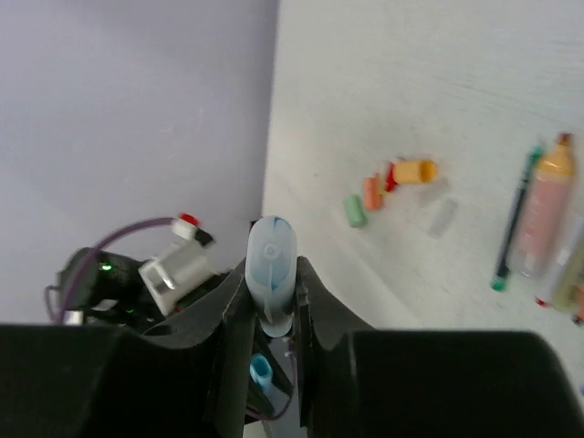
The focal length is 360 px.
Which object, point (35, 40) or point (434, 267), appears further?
point (35, 40)

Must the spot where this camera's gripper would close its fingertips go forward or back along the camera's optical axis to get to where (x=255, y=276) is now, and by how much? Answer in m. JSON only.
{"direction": "back", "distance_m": 0.043}

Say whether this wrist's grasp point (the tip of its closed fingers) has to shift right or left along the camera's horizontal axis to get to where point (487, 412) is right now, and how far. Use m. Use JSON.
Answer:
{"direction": "right", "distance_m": 0.023}

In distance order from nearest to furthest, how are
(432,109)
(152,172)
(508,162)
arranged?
(508,162), (432,109), (152,172)

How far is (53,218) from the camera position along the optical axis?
74.8cm

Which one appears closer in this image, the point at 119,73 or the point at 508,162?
the point at 508,162

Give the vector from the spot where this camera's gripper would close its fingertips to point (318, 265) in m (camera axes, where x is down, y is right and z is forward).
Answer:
(0.055, 0.051, 0.469)

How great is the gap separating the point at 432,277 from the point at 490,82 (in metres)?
0.188

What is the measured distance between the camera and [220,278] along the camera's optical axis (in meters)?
0.345

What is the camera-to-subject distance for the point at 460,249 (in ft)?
1.079

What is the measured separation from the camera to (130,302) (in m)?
0.346

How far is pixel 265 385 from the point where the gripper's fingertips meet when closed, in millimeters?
223

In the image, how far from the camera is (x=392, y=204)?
0.415 metres

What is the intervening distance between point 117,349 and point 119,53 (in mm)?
769

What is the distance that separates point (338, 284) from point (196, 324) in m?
0.492

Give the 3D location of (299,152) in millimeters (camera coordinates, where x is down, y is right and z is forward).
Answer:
(-129, 14, 647)

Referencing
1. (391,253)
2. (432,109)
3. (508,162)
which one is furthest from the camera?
(391,253)

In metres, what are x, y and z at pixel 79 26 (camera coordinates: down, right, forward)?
(-0.347, -0.371, 0.617)

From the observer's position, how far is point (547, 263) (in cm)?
25.0

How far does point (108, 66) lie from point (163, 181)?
25.0 cm

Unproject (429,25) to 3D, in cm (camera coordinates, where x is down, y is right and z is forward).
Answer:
(-19.1, 13.1, 33.8)

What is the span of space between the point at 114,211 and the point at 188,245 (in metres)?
0.592

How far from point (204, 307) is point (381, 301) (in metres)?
0.393

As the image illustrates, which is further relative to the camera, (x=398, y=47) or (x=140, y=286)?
(x=398, y=47)

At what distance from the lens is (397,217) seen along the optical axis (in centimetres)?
41.0

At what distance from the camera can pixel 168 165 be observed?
791mm

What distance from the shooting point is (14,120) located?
644 millimetres
